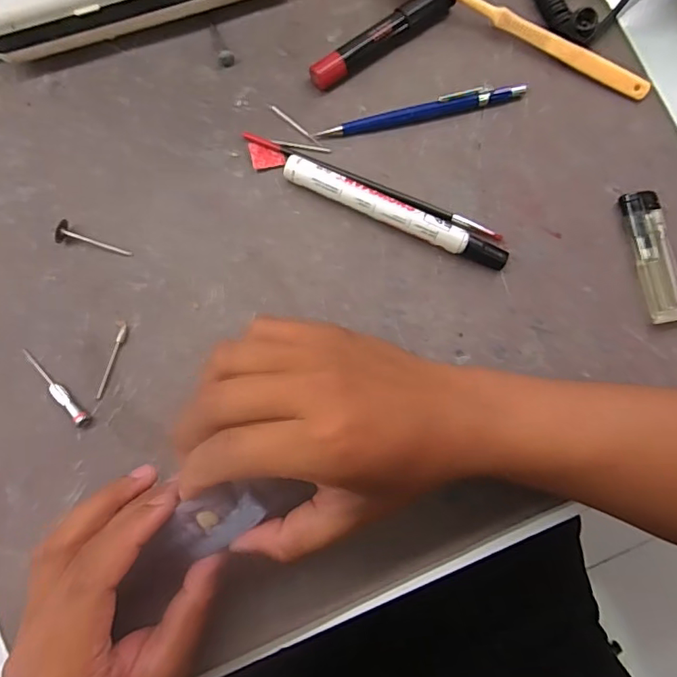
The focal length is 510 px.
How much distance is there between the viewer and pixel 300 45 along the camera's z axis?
33.8 cm

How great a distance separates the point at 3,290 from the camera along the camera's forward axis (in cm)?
31.1

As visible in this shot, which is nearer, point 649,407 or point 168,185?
point 649,407

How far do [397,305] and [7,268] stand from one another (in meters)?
0.24

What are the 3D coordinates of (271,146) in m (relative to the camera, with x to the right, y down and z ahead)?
(-0.043, -0.122, 0.324)

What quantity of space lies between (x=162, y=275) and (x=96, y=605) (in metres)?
0.18

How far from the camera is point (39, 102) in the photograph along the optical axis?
1.087 ft

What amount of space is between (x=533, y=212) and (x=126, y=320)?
259mm

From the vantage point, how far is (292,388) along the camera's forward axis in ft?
0.68

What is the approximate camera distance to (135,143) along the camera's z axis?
325 mm

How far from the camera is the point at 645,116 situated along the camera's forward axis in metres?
0.33

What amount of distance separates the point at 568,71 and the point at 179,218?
0.27m

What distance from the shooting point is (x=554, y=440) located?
242mm

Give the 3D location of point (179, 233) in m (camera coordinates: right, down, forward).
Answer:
(-0.099, -0.065, 0.318)

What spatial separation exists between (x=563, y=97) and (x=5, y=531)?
1.403 feet

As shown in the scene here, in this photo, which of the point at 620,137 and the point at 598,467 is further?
the point at 620,137

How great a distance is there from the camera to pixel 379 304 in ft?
1.02

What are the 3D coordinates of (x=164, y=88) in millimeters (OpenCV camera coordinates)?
(-113, -162, 332)

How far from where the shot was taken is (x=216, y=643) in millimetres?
263

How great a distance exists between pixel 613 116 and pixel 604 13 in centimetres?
7.2

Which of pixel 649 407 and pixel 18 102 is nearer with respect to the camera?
pixel 649 407
